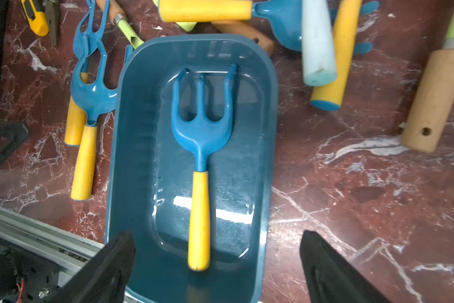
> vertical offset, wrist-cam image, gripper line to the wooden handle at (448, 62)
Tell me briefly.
5.5 centimetres up relative to the gripper axis.
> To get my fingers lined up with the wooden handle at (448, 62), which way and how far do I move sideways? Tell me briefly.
Something like 18.8 centimetres right.
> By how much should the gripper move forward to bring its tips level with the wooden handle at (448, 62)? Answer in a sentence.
That'd be 10.9 centimetres.
